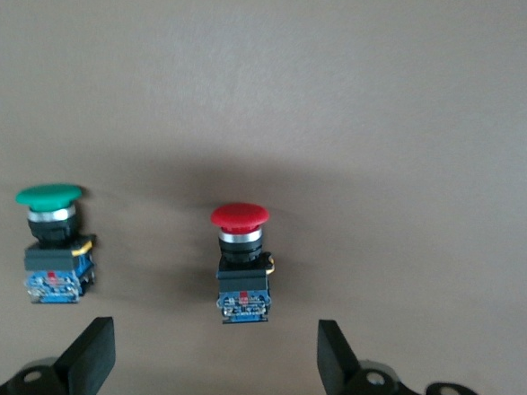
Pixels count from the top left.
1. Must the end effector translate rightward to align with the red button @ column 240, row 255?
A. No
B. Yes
B. Yes
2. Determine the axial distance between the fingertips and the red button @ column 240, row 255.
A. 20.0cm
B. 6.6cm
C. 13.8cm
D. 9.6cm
B. 6.6cm
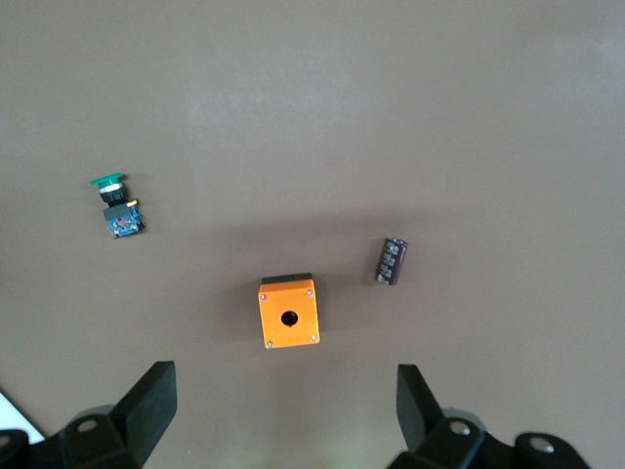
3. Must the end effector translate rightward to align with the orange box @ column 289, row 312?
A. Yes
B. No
B. No
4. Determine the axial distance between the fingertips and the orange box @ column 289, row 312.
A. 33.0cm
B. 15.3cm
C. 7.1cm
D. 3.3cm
A. 33.0cm
